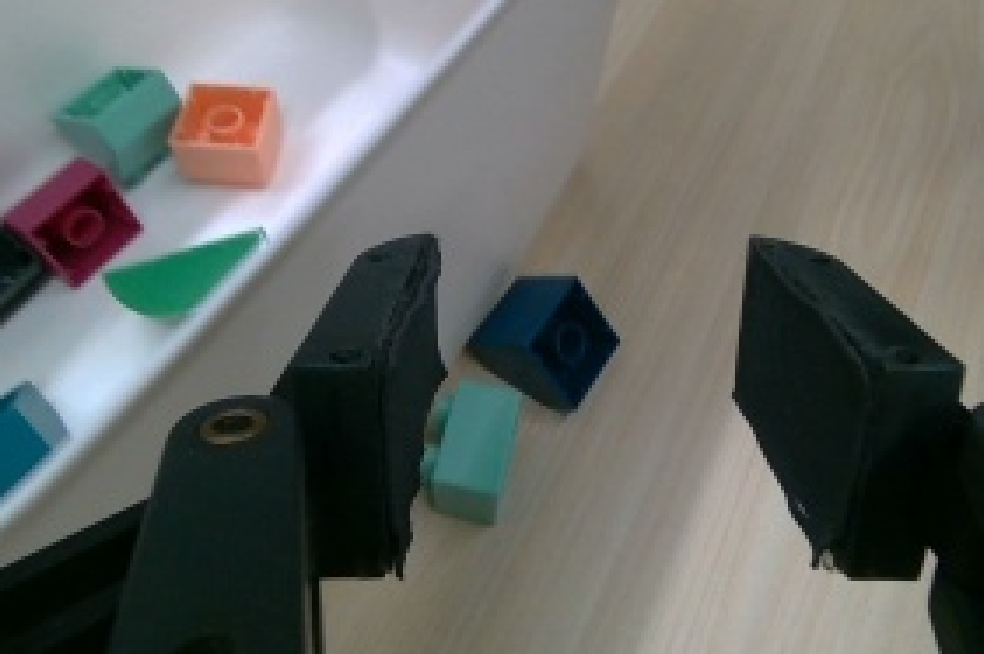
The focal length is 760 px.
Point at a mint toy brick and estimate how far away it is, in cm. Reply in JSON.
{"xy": [474, 449], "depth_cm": 21.3}
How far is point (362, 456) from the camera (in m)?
0.07
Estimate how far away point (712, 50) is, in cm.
35.8
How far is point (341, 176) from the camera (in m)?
0.11
